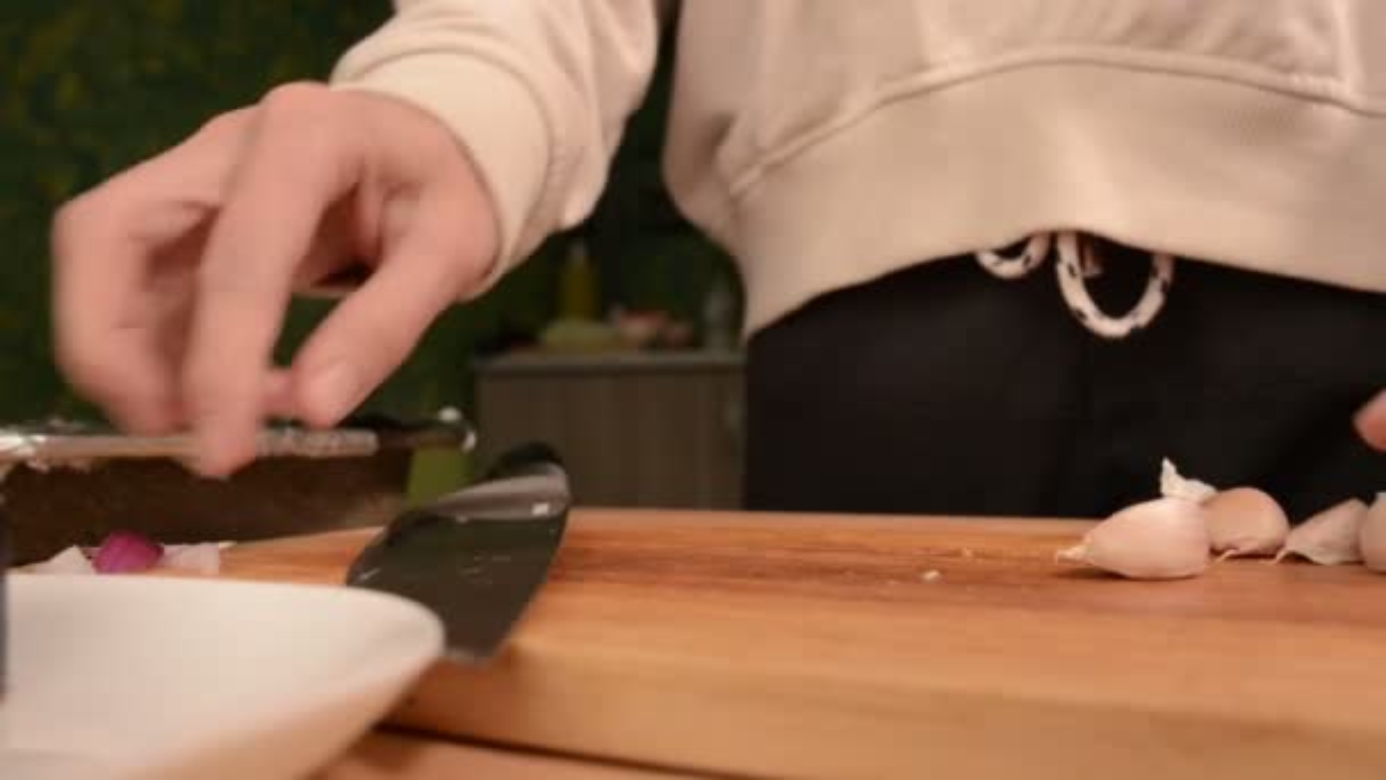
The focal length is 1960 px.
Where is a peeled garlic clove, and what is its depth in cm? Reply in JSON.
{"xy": [1147, 541], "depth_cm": 43.2}
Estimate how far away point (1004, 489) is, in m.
0.582
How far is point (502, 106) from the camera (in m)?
0.498
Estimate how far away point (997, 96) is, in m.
0.544
